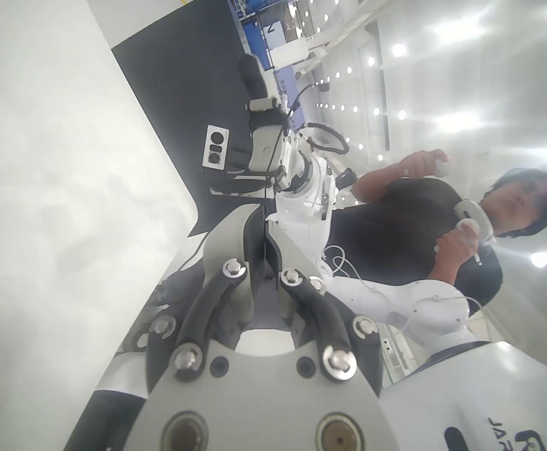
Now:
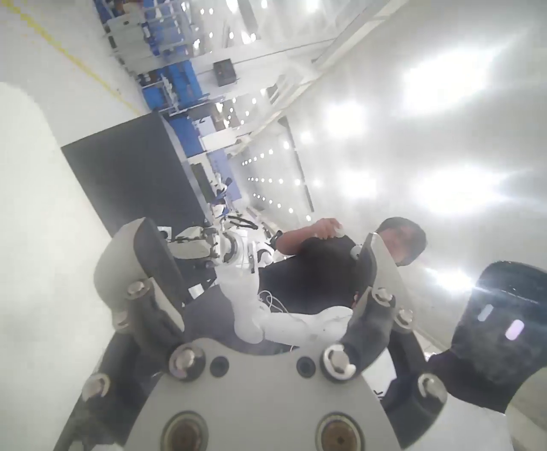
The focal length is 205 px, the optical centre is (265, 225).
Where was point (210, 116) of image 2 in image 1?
[280, 22]
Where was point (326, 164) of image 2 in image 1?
[420, 90]
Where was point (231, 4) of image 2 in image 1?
out of view
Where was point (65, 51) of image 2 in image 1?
out of view
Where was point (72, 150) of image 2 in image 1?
[122, 48]
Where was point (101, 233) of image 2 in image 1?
[156, 150]
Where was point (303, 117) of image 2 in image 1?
[400, 22]
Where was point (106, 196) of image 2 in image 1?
[164, 109]
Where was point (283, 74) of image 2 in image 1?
out of view
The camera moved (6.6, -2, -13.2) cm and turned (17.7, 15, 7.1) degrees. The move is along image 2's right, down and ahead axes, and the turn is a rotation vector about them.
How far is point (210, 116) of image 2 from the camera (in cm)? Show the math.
Match in image 1: (280, 22)
Lens distortion: too large to triangulate
Depth: about 612.6 cm
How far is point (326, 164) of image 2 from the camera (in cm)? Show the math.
Match in image 1: (420, 90)
Lens distortion: too large to triangulate
Depth: about 535.3 cm
